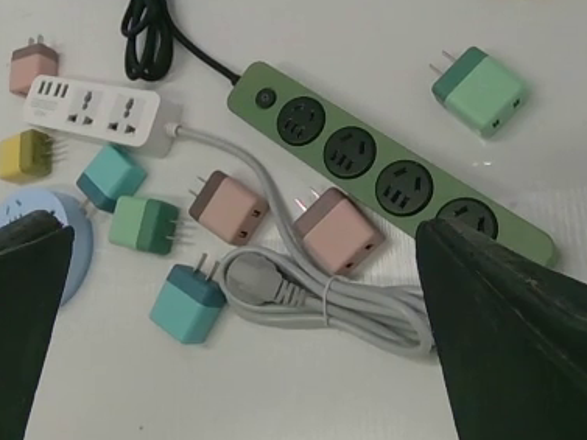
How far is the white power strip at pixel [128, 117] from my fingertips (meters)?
Estimated at 0.370 m.
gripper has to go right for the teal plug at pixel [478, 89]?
Yes
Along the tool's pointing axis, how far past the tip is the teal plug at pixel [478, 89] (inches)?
Approx. 7.6 in.
